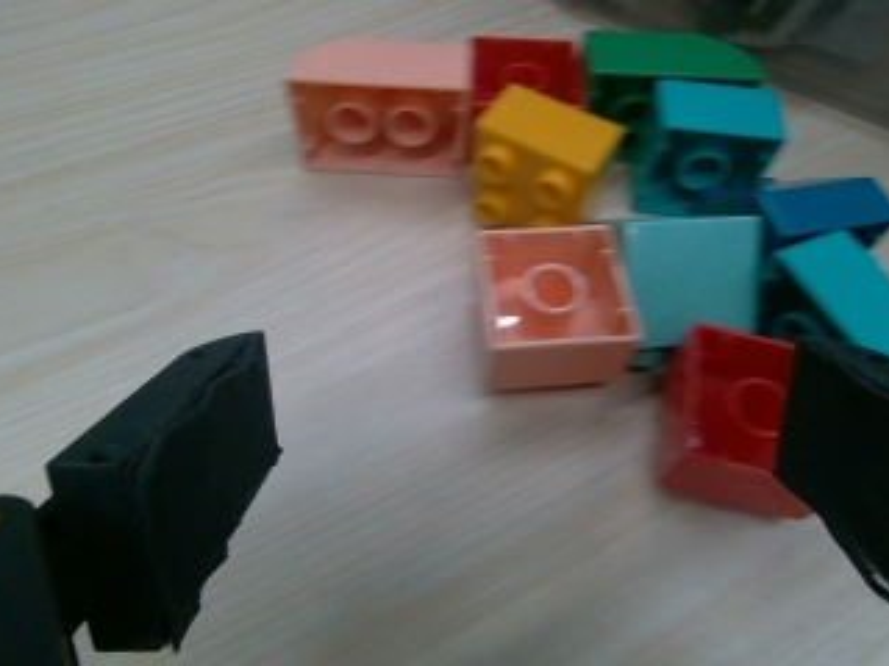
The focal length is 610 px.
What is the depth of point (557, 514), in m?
0.13
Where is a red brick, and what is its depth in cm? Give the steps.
Pixel: (732, 417)
Edges: (733, 506), (744, 335)
Size in the image = √((744 - 733)² + (506 - 335)²) = 171 px
Real size ≈ 3.7 cm
Distance = focal length × real size / size in the image = 610 × 3.7 / 171 = 13.2 cm
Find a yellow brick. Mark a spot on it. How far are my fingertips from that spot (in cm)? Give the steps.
Where the fingertips would meet: at (523, 373), depth ≈ 11.4 cm
Yellow brick: at (545, 151), depth ≈ 14.5 cm
Ahead = object depth - fingertip depth = 14.5 - 11.4 = 3.1 cm
Right of the fingertips ≈ 0.8 cm
Down from the fingertips ≈ -5.1 cm
Total distance = √(ahead² + right² + down²) = √(3.1² + 0.8² + (-5.1)²) = 6.0 cm
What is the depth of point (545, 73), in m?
0.18
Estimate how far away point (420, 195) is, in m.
0.18
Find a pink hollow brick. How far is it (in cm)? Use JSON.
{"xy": [557, 303], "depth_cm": 14.1}
